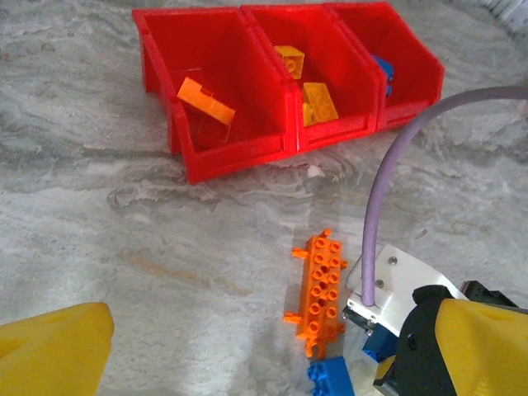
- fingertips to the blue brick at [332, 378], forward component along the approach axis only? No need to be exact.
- Approximately 100 mm.
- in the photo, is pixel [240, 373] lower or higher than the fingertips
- Lower.
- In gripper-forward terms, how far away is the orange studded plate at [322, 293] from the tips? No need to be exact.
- Approximately 165 mm.
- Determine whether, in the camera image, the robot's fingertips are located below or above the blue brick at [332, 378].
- Above.
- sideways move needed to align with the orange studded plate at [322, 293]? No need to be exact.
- 47 mm to the right.
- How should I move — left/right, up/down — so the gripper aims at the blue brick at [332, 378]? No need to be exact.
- 49 mm to the right; 167 mm down.
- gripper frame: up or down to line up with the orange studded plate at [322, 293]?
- Down.
